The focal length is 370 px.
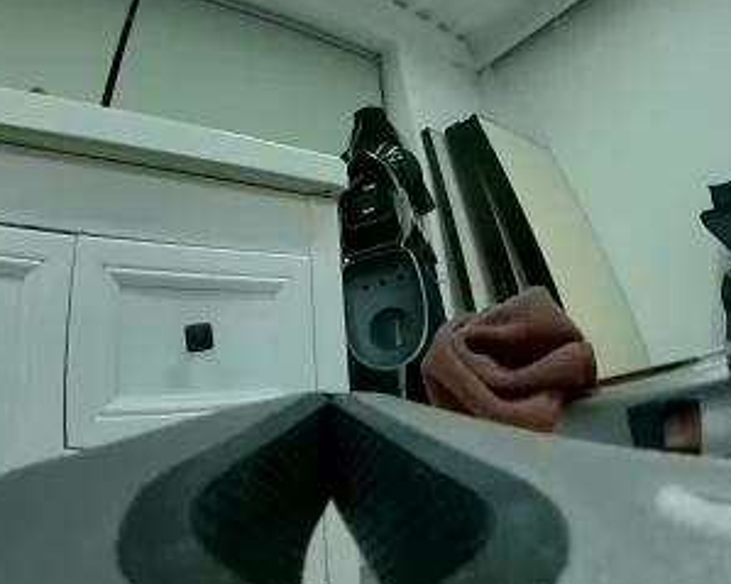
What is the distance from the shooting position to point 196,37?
5.174 feet

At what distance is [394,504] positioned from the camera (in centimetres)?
9.0

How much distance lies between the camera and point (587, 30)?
1981mm

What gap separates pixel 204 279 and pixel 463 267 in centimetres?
166.8

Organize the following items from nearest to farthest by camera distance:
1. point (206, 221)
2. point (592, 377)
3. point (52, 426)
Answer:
point (592, 377) < point (52, 426) < point (206, 221)

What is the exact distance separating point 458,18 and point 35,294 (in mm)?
3048

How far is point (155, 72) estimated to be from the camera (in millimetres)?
1434

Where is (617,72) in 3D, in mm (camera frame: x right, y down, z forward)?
(1696, -1327, 1907)

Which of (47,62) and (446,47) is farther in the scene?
(446,47)

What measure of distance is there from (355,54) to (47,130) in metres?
2.496

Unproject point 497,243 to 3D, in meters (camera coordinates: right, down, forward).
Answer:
(0.689, -0.238, 1.878)

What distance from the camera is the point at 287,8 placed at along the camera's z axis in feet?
5.994

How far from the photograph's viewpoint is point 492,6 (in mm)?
2151

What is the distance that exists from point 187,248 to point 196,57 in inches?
71.34

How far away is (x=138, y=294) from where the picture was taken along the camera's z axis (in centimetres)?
36.4

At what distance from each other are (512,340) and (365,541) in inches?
3.42

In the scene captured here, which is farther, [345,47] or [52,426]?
[345,47]

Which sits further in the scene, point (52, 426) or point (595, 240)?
point (595, 240)

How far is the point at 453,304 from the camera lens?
196.2cm

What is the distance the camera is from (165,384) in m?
0.374

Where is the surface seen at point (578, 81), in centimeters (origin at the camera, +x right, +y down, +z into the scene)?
(150.9, -135.7, 210.5)

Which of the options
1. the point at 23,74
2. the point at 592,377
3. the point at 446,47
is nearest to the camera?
the point at 592,377

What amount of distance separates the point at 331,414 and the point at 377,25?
2.676 m
